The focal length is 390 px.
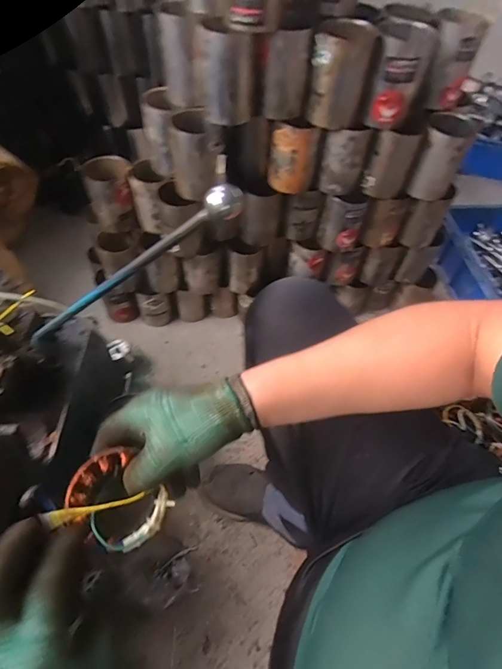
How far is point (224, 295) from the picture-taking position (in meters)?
1.01

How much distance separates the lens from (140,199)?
0.82 m

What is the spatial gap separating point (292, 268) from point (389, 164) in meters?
0.31

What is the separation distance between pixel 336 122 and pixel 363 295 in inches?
19.31

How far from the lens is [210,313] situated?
106.6 centimetres

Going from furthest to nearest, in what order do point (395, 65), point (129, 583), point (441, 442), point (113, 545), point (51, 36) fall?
point (51, 36) > point (129, 583) > point (395, 65) > point (441, 442) > point (113, 545)

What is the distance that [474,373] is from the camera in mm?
351

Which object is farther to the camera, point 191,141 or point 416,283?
point 416,283

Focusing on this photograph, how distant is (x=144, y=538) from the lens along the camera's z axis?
1.088 ft

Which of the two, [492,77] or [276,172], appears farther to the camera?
[492,77]

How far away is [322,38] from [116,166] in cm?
45.7

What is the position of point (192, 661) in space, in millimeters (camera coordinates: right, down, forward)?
(-99, 553, 658)

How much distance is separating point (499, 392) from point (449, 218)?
3.383 ft

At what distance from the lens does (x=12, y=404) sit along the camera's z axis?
1.942 ft

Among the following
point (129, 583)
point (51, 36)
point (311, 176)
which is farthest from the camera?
point (51, 36)

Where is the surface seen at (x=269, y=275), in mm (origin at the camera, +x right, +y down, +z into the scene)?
(47, -152, 998)

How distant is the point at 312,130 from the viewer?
2.289ft

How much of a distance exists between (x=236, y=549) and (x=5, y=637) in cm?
57.3

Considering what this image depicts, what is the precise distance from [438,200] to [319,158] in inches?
10.56

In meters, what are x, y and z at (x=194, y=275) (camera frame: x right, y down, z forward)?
(-0.132, -0.139, 0.913)

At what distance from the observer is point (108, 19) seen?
3.622 feet

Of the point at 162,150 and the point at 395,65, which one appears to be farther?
the point at 162,150

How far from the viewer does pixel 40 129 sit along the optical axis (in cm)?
116.1
